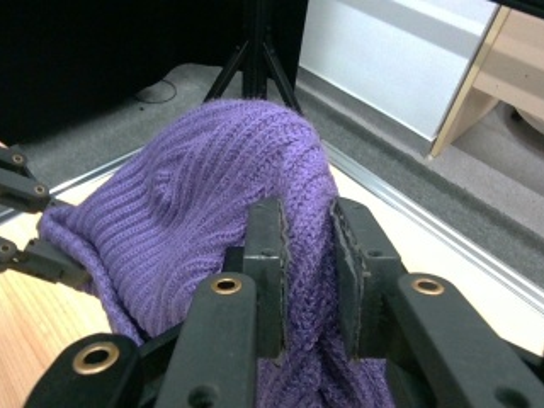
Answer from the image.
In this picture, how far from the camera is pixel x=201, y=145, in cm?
Maybe 14.1 centimetres.

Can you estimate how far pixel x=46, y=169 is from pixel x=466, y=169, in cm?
Looks like 157.3 centimetres.

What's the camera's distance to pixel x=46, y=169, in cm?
Estimated at 133.4 centimetres.

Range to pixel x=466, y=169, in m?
The camera is 1.424 metres from pixel x=466, y=169.

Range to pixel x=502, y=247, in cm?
The camera is 119.3 centimetres from pixel x=502, y=247.

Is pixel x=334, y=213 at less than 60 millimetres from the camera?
No

